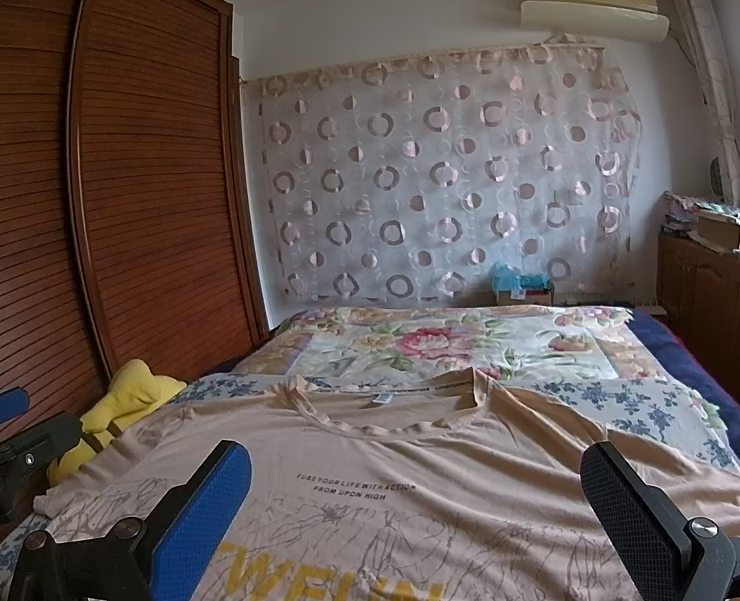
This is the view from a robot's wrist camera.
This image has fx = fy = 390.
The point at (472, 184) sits 2.02 metres from the camera.
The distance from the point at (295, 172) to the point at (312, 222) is 0.32 metres.
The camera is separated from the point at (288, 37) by 2.08 metres.
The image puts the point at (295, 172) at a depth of 2.28 metres.
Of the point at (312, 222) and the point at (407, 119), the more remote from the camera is the point at (312, 222).
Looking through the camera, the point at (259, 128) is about 2.27 metres away.
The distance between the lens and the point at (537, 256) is 2.01 metres.
